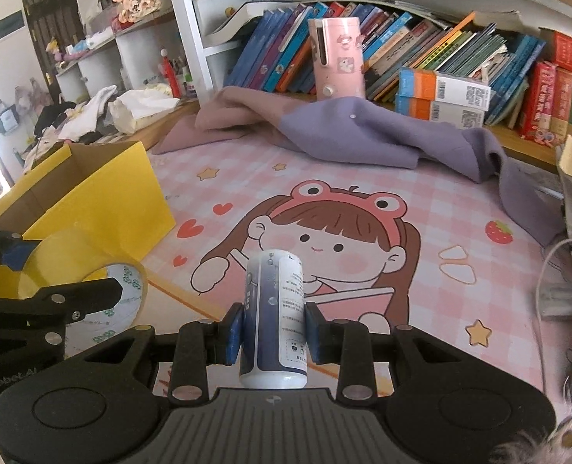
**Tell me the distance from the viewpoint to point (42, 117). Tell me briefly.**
76.1 cm from the camera.

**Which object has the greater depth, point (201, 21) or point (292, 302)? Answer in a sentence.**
It would be point (201, 21).

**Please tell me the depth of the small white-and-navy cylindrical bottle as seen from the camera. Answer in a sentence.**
The depth is 11.6 cm.

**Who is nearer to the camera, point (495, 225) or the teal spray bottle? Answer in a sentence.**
I don't see any teal spray bottle in this image.

